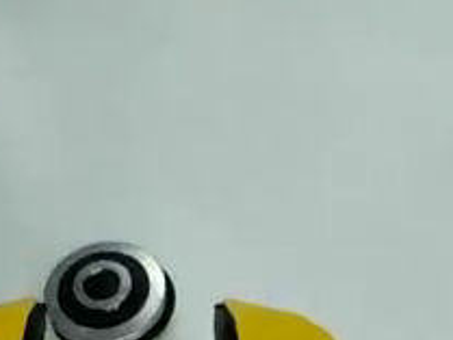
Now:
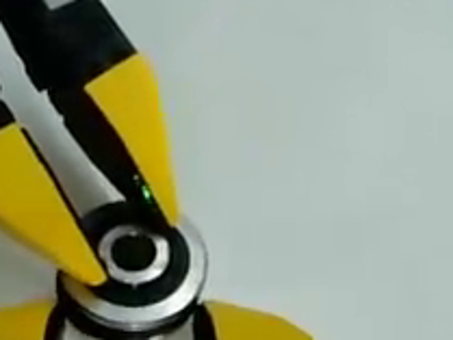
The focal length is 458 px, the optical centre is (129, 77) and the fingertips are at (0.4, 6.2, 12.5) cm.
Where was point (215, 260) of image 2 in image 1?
[183, 276]
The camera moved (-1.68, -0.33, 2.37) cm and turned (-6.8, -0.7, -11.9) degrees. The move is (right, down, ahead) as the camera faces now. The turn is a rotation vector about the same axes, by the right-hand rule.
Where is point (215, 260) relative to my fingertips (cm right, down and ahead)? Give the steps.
Match in image 1: (183, 276)
Lens distortion: too large to triangulate
Estimated depth ~ 13.8 cm
Right of the camera ~ 2.8 cm
Down from the camera ~ 5.9 cm
Offset = (right, down, depth) - fingertips = (2.8, 5.9, 13.8) - (0.4, 6.2, 12.5) = (2.4, -0.3, 1.3) cm
Would the fingertips close on that exact spot? maybe
